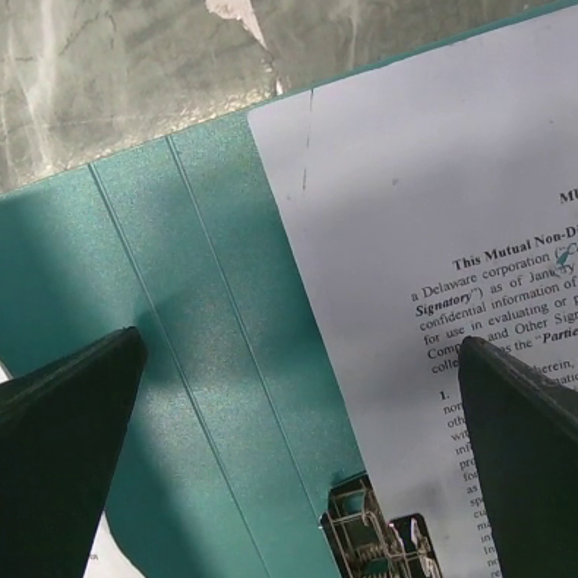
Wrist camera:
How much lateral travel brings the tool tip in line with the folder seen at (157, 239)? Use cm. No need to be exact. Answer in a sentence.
Taken left-right from the claw, the folder seen at (157, 239) is located 4 cm to the left.
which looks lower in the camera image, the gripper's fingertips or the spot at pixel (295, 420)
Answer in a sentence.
The spot at pixel (295, 420) is lower in the camera image.
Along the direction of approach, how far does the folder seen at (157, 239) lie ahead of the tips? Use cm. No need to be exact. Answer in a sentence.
The approach-axis offset between the TCP and the folder seen at (157, 239) is 2 cm.
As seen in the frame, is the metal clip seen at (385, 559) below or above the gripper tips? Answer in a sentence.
In the frame, the metal clip seen at (385, 559) is below the gripper tips.
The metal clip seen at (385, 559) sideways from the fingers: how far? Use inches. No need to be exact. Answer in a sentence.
The left/right gap between the gripper fingers and the metal clip seen at (385, 559) measures 1 in to the right.
